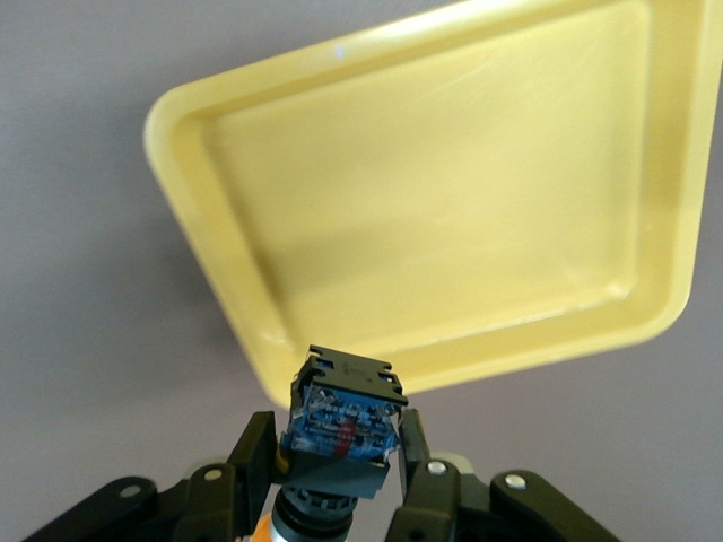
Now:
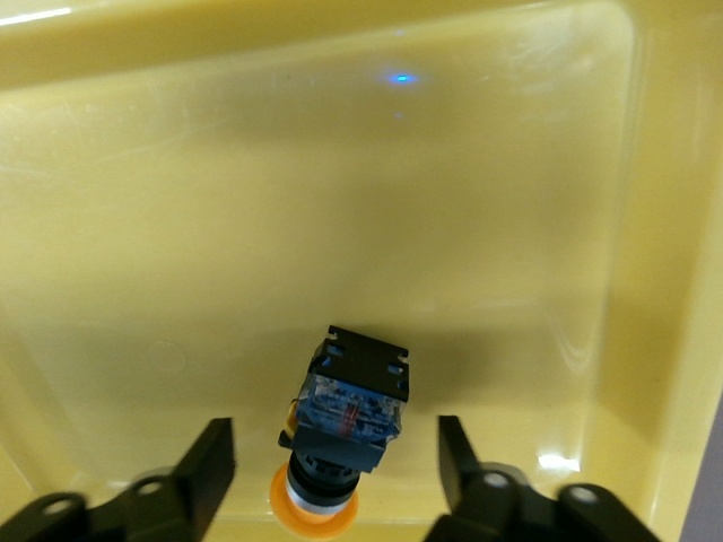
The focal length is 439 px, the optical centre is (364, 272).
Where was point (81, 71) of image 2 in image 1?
[386, 66]
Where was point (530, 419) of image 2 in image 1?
[608, 228]
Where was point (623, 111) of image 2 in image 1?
[648, 49]
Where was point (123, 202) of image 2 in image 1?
[393, 136]
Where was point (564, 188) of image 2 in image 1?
[621, 91]
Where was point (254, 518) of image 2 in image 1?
[443, 338]
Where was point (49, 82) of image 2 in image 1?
[365, 74]
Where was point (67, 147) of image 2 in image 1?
[366, 109]
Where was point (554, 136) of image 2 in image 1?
[616, 66]
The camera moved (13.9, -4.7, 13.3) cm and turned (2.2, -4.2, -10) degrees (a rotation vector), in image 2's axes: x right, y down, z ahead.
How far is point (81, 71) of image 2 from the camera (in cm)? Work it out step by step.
Match in image 1: (386, 66)
Lens distortion: small
Without the rotation = (386, 66) rotated by (-2.2, 4.2, 10) degrees = (451, 94)
Parallax in x = 451 − 81 = 370 px
Pixels from centre = 451 − 364 = 87 px
Depth = (focal length × move right − pixels from centre × move ahead) ÷ parallax = (439 × 13.9 − 87 × 13.3) ÷ 370 = (6102.1 − 1157.1) ÷ 370 = 4945 ÷ 370 = 13.4 cm
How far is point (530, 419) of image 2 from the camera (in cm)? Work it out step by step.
Match in image 1: (608, 228)
Lens distortion: small
Without the rotation = (608, 228) rotated by (-2.2, 4.2, 10) degrees = (654, 291)
Parallax in y = 291 − 419 = -128 px
Pixels from centre = 291 − 272 = 19 px
Depth = (focal length × move down − pixels from centre × move ahead) ÷ parallax = (439 × (-4.7) − 19 × 13.3) ÷ (-128) = (-2063.3 − 252.7) ÷ (-128) = -2316 ÷ (-128) = 18.1 cm
